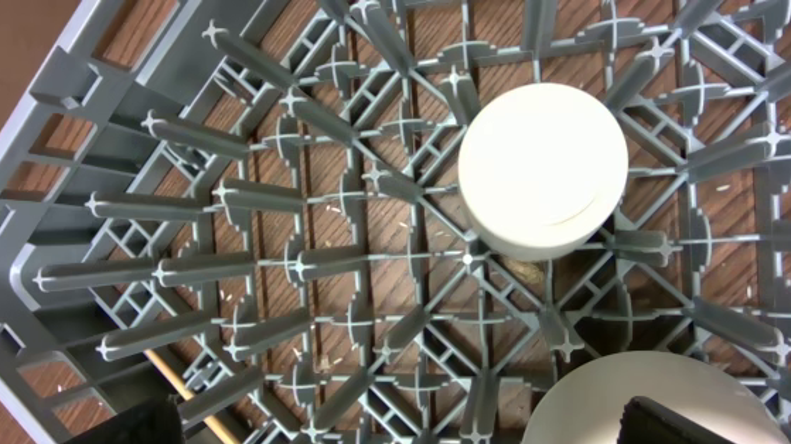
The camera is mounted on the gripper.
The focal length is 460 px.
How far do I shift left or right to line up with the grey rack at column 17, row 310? About 9.3 inches to the left.
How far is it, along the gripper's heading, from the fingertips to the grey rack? I'd say 6.5 inches.
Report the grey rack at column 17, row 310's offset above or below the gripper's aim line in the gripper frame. You'd move 3.0 inches down.
